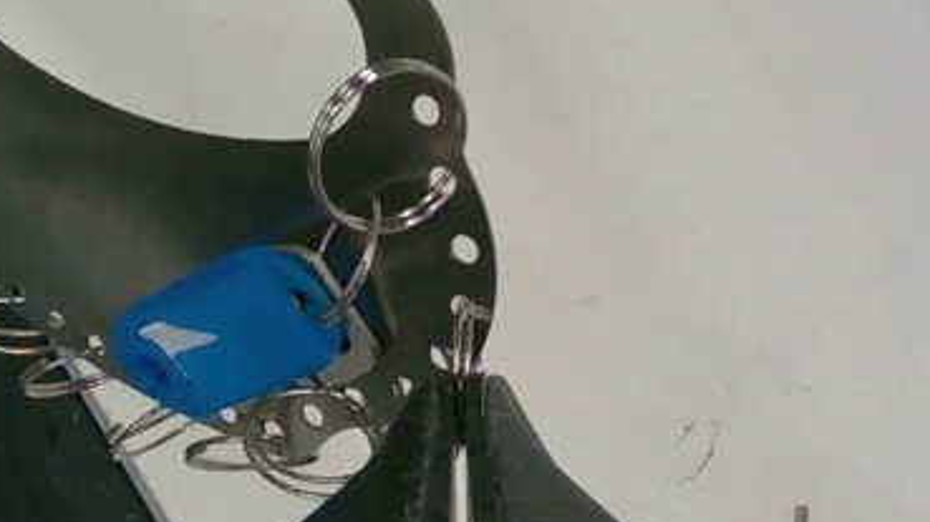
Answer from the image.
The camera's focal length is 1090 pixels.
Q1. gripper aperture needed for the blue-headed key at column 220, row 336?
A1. Approximately 2.3 centimeters

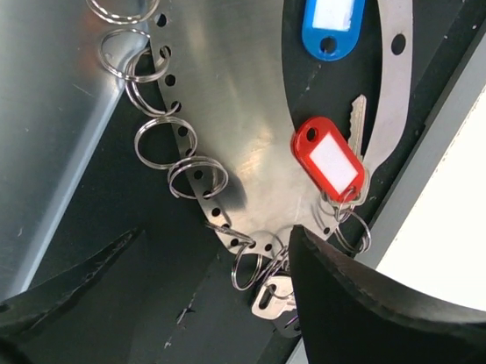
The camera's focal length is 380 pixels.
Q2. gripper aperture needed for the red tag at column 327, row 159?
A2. Approximately 2.5 centimeters

